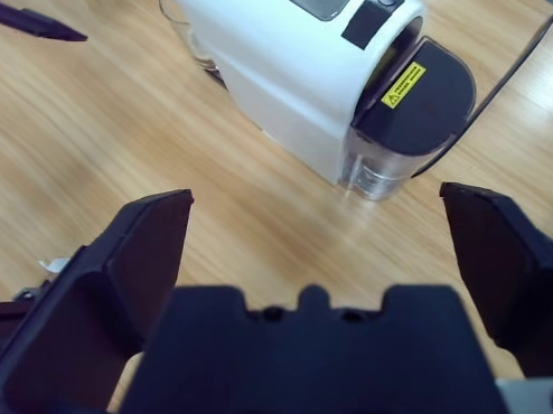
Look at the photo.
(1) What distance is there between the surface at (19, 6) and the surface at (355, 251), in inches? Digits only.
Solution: 25.0
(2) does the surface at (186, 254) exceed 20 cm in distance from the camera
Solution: yep
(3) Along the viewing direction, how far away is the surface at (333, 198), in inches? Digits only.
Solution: 16.5
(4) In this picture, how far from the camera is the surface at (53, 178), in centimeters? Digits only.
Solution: 47.1
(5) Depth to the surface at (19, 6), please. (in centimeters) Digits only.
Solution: 54.7
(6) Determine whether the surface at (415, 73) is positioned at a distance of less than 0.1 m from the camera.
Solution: nope
